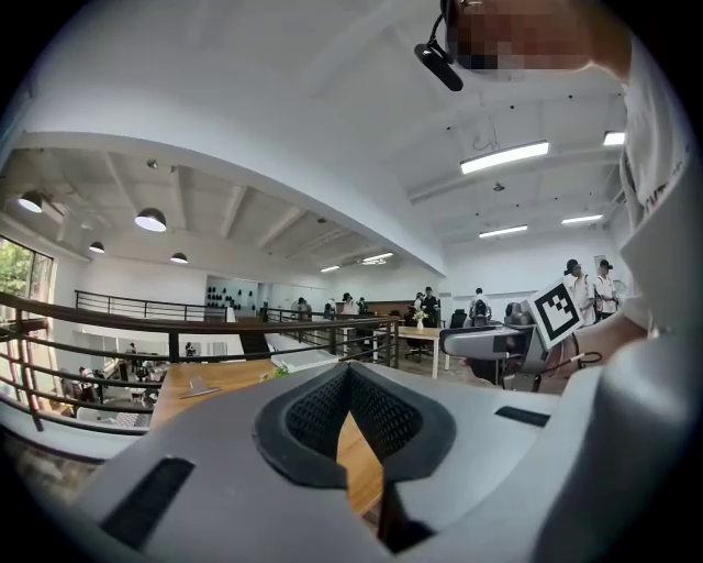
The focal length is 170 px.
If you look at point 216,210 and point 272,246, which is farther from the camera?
point 272,246

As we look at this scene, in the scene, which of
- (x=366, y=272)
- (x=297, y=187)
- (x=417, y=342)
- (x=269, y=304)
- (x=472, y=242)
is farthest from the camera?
(x=366, y=272)

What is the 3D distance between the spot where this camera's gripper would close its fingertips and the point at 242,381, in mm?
825

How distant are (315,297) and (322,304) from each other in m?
0.373

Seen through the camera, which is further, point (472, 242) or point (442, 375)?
point (472, 242)

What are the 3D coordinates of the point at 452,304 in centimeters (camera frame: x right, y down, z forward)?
(334.4, 69.8, 482.3)

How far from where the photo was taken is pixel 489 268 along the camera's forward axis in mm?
4228

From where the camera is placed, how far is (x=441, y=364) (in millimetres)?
2869

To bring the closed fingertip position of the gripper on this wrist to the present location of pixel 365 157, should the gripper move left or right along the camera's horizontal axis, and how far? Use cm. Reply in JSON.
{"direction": "right", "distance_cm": 25.7}

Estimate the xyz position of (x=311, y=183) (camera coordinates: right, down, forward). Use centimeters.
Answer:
(-35.8, -97.0, 146.1)

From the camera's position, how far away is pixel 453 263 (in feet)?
16.238

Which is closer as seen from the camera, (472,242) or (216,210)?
(216,210)

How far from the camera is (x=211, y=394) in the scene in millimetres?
455

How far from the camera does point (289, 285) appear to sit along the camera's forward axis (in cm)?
640.6

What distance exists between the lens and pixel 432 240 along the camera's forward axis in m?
4.079

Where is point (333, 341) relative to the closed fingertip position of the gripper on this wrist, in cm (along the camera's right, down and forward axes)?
(-15.1, 52.0, 144.6)

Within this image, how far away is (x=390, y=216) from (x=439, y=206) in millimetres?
1885

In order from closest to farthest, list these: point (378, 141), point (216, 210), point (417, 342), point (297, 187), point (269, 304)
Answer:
1. point (297, 187)
2. point (378, 141)
3. point (417, 342)
4. point (216, 210)
5. point (269, 304)

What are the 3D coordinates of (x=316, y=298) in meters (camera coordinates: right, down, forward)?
(-1.238, 0.641, 6.492)

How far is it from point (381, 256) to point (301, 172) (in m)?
4.351

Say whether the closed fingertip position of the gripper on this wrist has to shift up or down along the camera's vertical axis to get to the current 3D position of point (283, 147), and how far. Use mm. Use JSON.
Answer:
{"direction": "up", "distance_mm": 1337}

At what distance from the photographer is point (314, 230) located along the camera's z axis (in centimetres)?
499.5

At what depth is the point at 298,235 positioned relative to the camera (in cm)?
534.1

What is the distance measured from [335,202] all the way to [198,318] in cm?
637.5

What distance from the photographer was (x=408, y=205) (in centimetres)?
316.0

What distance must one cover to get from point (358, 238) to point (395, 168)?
2813mm

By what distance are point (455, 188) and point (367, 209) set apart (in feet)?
7.078
